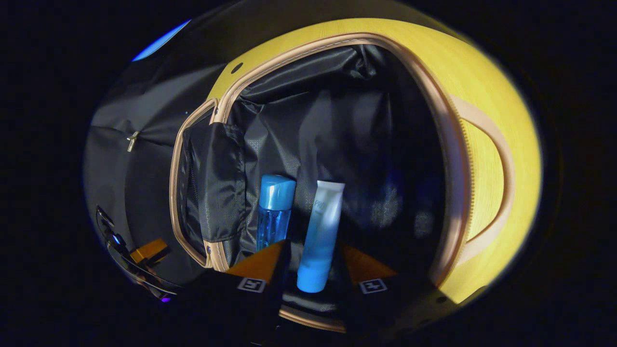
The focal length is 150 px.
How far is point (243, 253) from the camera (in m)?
0.181
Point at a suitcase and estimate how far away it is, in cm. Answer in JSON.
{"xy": [338, 120], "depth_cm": 15.1}
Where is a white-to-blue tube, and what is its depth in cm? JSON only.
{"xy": [321, 235], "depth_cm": 12.0}
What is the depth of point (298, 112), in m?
0.178
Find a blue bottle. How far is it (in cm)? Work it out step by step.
Pixel: (275, 214)
Edges: (258, 212), (290, 215)
Size in pixels = √((290 − 258)² + (215 − 212)²) = 32 px
Real size ≈ 3.3 cm
Distance from the camera = focal length × real size / size in pixels = 150 × 3.3 / 32 = 15.5 cm
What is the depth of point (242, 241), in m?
0.184
